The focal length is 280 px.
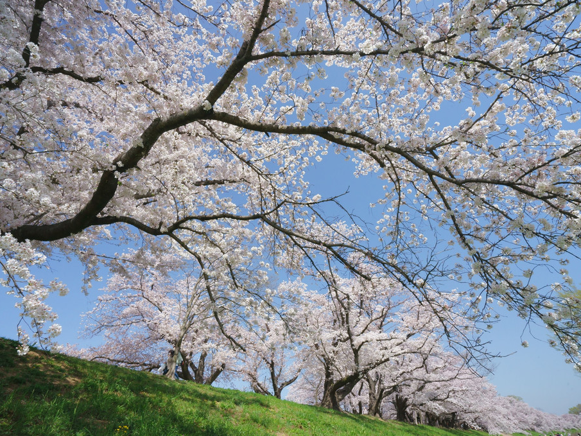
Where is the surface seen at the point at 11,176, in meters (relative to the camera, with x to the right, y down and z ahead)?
(-5.25, -0.79, 5.50)

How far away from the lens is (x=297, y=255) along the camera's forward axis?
5905 millimetres

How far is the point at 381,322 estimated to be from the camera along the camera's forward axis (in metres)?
14.4

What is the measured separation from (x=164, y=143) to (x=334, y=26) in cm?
487

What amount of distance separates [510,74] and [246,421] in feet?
23.0

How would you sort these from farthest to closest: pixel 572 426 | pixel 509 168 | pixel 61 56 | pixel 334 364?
pixel 572 426, pixel 334 364, pixel 61 56, pixel 509 168

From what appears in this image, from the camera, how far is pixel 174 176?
21.3 ft

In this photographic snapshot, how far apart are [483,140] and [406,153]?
1247 mm

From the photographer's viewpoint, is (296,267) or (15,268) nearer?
(15,268)

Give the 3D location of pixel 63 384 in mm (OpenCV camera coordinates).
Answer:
(-3391, 2499, 4355)

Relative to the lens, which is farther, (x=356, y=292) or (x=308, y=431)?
(x=356, y=292)

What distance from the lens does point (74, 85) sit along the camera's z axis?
751 centimetres

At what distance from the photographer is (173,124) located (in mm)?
4566

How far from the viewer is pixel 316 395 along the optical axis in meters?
21.7

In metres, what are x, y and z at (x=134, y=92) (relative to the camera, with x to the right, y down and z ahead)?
(-2.88, -2.33, 5.34)

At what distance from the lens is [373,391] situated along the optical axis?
14.6 meters

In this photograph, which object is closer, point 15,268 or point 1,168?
point 15,268

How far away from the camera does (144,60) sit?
5267mm

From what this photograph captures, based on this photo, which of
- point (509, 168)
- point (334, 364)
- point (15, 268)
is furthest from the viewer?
point (334, 364)

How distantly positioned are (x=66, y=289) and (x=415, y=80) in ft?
19.7

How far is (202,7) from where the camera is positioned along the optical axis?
634cm

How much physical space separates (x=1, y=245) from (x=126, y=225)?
7.71m

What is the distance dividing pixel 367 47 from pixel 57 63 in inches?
244
